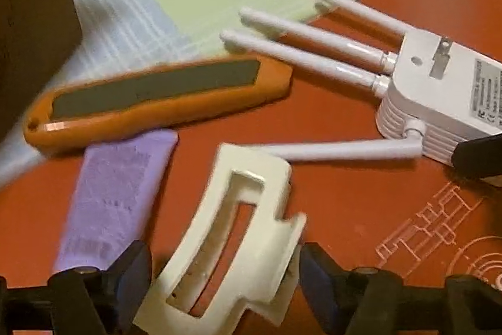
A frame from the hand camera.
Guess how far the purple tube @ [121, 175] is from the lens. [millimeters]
Roughly 191 millimeters from the viewpoint.
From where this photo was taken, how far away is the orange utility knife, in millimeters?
197 millimeters.
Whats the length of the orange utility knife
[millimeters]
I'd put the orange utility knife at 140 millimeters.
